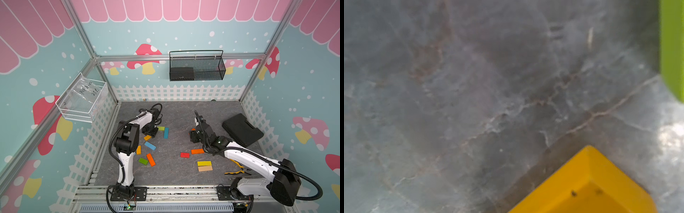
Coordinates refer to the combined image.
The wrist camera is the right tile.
Work out how far pixel 431,33 is from the camera's viewpoint. Answer in centimetres.
Answer:
About 6.9 centimeters from the camera.
Quick one: depth of pixel 654,150? Answer in centimetres.
Answer:
I'd say 6.7 centimeters.
How far does pixel 379,27 lie from the point of view of this shot? Answer in centimetres.
Answer:
It's 7.2 centimeters away.
How much distance separates the camera from pixel 666,157? Answer in centimetres.
Answer:
6.6 centimeters.
How much distance separates the camera from pixel 548,180? Answer in centimetres.
Answer:
That's 7.8 centimeters.
What's the range from the camera to pixel 668,190? Answer in centimetres.
Answer:
Pixel 668,190 sits about 7.1 centimeters away.
what depth is pixel 610,191 at
Answer in centimetres.
Answer:
Looks like 6.1 centimeters.
How much is the distance from pixel 668,190 to pixel 548,180? Answer in centimetres.
Answer:
About 3.8 centimeters, straight-line.
